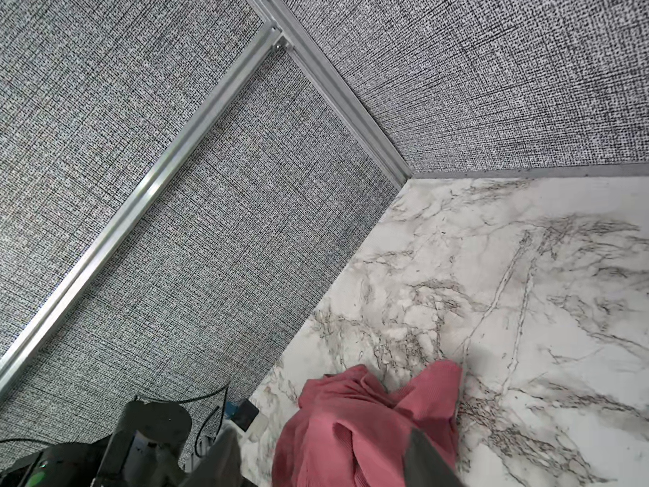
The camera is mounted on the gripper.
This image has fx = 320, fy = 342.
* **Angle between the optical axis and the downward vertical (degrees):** 67 degrees
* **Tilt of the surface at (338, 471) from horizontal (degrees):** 63 degrees
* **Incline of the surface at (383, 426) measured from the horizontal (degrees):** 56 degrees
